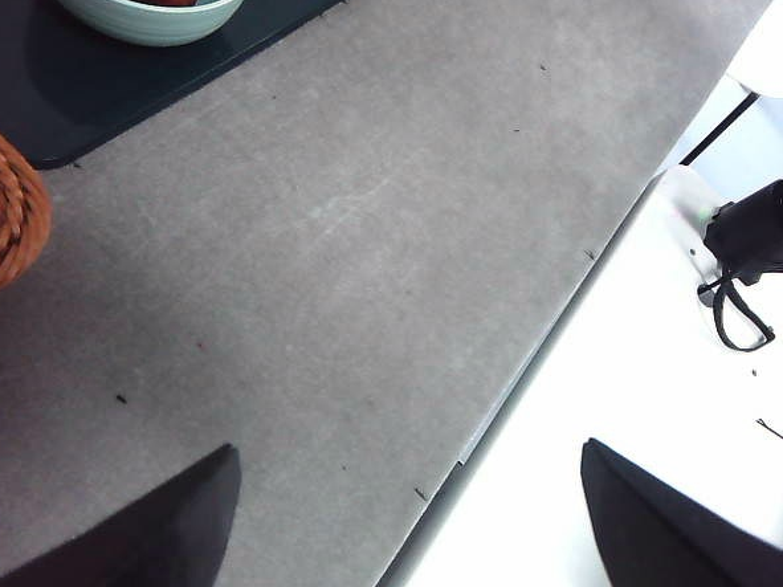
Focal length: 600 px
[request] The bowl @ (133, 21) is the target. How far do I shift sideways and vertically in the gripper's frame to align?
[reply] Left 13.6 centimeters, up 10.1 centimeters
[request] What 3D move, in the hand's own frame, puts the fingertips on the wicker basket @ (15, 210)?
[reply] Left 15.2 centimeters, up 2.7 centimeters, forward 12.4 centimeters
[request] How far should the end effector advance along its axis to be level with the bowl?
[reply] Approximately 21.7 centimeters
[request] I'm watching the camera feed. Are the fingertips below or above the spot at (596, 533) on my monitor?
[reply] Above
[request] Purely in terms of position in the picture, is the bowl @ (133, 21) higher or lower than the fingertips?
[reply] Higher
